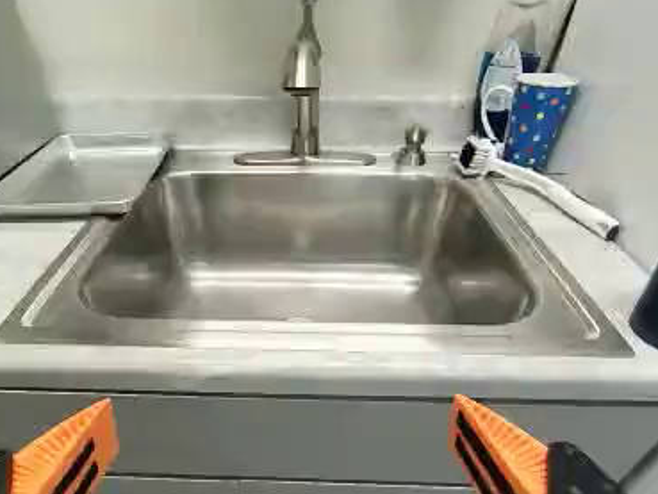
Q1. Distance of the spot at pixel (268, 279) from the lens in inches?
A1. It's 32.5 inches away.

Q2. Give an estimate of the distance between the faucet at (305, 82) and the sink at (298, 337). Report lengths in inches.
A2. Best guess: 12.3 inches.

Q3. Is the spot at pixel (416, 423) at less than 10 inches from the camera? Yes or no?
A3. no

Q4. Order the tray at (75, 175) and the faucet at (305, 82) by distance to the camera: which is closest?
A4. The faucet is nearer the lens.

Q5. Which of the spot at pixel (179, 168) and the spot at pixel (528, 403) is at the greater distance from the camera?
A5. Farther: the spot at pixel (179, 168)

